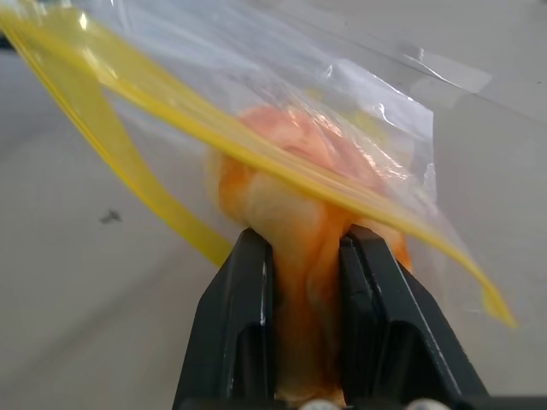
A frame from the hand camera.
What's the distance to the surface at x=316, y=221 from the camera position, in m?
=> 0.069 m
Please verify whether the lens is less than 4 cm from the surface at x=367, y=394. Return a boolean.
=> false
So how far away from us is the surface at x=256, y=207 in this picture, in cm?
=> 7.2 cm
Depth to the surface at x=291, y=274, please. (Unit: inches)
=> 2.7 in
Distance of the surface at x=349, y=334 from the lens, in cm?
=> 6.3 cm
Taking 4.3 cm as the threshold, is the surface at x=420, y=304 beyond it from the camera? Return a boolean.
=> true
